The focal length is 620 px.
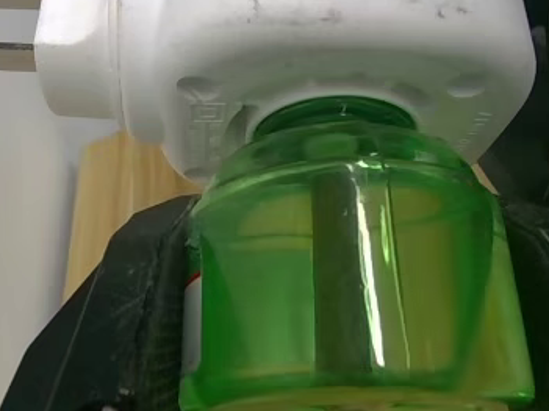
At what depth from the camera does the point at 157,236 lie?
0.257 ft

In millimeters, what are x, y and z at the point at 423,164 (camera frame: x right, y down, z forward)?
(17, -5, 69)

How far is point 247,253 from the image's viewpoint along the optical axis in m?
0.07

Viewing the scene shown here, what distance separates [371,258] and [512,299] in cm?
1.9

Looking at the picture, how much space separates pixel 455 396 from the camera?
67mm

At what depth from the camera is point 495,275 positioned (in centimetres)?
7.0

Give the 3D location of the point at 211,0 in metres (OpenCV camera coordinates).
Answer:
(-0.007, -0.024, 0.071)

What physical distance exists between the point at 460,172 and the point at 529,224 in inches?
0.50

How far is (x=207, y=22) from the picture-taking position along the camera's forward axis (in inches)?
2.75

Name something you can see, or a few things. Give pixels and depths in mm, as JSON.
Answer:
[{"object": "capless green liquid bottle", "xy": [348, 286], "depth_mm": 64}]

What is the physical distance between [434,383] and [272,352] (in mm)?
17

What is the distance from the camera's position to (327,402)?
69 millimetres

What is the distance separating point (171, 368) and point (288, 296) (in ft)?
0.06

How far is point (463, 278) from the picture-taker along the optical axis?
2.65 inches

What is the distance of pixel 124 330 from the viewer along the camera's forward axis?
0.07m
